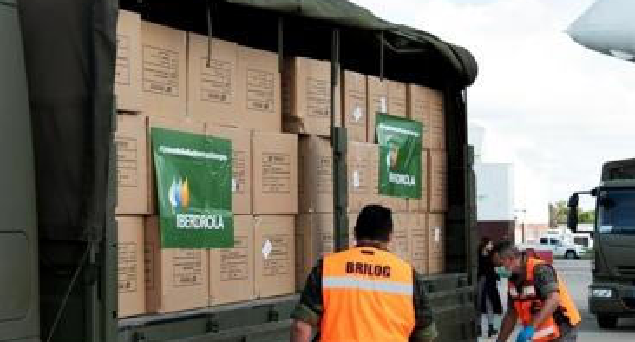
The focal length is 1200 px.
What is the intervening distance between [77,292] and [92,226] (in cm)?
32

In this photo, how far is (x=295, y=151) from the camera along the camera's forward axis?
7079 mm

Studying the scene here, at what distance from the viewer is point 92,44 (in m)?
5.04

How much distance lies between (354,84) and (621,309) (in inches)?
507

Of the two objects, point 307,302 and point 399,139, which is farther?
point 399,139

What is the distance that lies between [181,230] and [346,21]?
6.90 ft

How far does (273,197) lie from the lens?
6843 mm

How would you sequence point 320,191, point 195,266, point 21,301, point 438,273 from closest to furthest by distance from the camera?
point 21,301 < point 195,266 < point 320,191 < point 438,273

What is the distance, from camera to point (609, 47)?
17656 mm

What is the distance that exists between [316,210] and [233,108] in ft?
3.39

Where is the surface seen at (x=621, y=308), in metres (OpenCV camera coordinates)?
(5.02, 2.26, 19.44)

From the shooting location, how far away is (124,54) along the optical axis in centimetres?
551

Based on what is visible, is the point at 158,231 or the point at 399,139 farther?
the point at 399,139

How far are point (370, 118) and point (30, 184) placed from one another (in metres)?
3.35

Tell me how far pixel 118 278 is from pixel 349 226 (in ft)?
8.06

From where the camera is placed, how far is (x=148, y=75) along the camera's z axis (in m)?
5.78

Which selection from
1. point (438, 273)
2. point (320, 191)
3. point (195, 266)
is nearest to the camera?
point (195, 266)

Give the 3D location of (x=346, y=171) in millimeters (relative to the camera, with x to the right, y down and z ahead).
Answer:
(179, 0, 7464)

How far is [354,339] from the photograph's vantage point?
18.2 feet

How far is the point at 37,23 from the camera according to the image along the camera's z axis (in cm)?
518

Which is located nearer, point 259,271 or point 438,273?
point 259,271

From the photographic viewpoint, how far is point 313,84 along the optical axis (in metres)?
7.28

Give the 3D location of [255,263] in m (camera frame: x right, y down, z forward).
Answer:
(-0.34, 0.51, 6.67)
